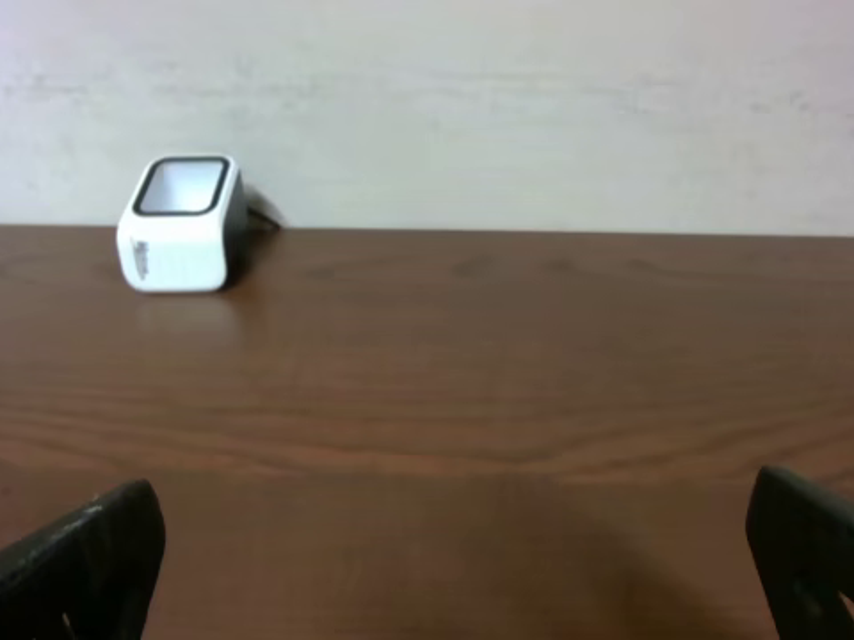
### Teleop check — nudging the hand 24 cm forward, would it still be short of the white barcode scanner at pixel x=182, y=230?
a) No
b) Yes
b

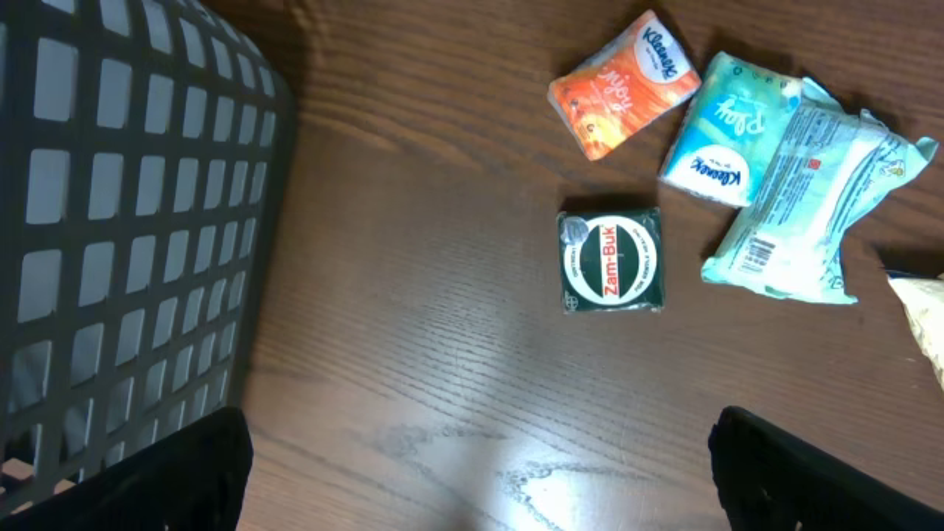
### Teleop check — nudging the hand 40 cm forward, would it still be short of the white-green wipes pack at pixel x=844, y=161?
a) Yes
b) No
b

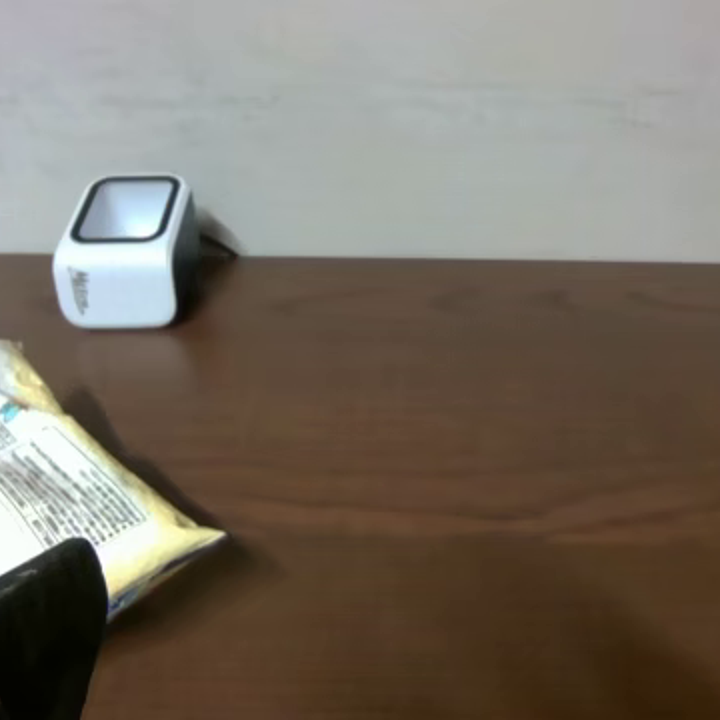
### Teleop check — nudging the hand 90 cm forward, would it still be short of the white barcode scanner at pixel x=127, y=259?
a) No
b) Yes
a

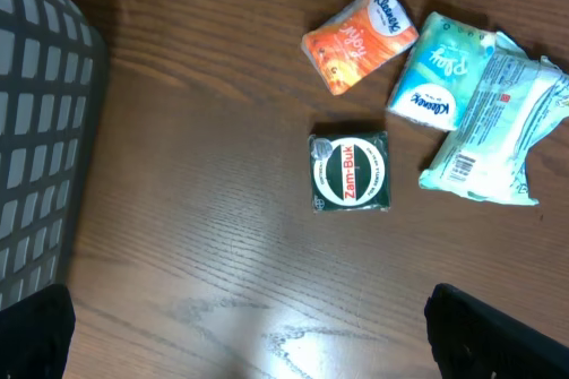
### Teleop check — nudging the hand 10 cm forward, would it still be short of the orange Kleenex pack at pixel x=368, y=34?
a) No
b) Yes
b

